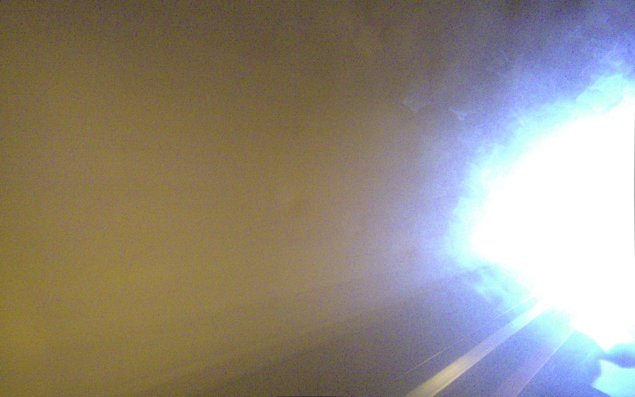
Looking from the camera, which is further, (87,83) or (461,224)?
(461,224)

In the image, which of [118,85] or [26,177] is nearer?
[26,177]

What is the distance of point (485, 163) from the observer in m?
6.29

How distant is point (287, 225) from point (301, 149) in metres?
0.78

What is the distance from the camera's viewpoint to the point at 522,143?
7.71m

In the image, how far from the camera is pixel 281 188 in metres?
3.23

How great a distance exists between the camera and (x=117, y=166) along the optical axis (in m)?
2.33

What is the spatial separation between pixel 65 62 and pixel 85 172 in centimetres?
68

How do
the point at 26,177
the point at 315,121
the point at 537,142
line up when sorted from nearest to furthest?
the point at 26,177
the point at 315,121
the point at 537,142

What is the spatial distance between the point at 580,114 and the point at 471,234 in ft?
27.4

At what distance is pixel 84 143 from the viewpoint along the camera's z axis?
2.19 metres

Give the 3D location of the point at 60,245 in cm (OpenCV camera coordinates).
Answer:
(-159, 31, 206)

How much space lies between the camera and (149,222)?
2428 millimetres

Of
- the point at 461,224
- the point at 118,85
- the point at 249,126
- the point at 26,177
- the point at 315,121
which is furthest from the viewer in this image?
the point at 461,224

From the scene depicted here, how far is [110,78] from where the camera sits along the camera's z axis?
2.28m

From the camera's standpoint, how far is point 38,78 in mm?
2041

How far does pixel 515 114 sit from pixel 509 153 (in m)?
0.85

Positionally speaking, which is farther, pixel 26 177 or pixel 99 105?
pixel 99 105

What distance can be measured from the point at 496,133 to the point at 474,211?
1848 mm

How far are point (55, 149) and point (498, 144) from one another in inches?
283

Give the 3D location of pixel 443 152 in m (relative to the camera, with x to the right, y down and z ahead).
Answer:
(2.08, -0.66, 5.25)

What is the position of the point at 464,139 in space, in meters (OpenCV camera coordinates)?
(2.62, -0.92, 5.69)

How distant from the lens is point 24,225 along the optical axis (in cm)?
197
